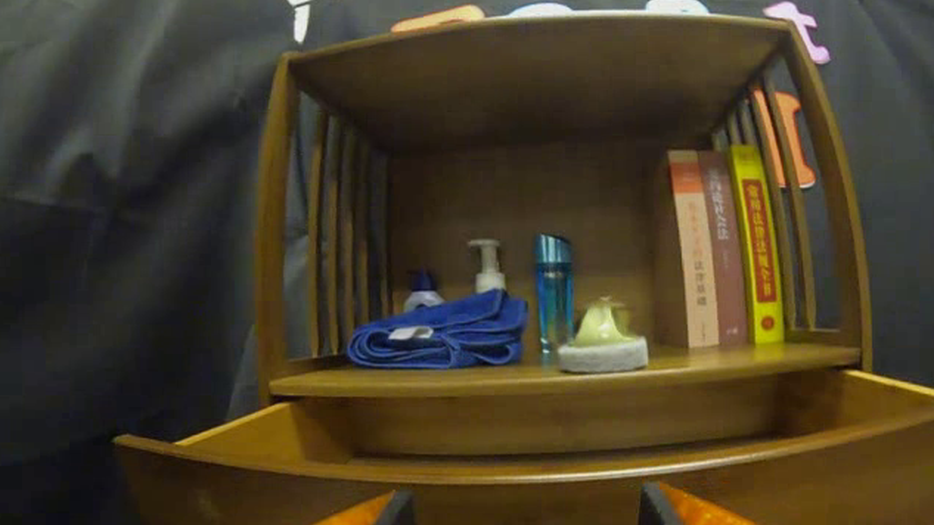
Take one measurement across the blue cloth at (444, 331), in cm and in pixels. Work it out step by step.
True span ≈ 19.7 cm
Opposite edges: (353, 337), (524, 326)
Span in the image = sqrt((524 - 353)^2 + (337 - 326)^2) = 171 px
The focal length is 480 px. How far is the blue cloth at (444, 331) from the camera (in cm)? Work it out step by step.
Distance = focal length * true span / span in the image = 480 * 19.7 / 171 = 55.3 cm
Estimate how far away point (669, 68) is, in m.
0.54
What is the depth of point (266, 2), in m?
1.10
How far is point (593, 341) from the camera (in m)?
0.44
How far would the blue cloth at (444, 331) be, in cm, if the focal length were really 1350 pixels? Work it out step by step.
Distance = focal length * true span / span in the image = 1350 * 19.7 / 171 = 155.5 cm
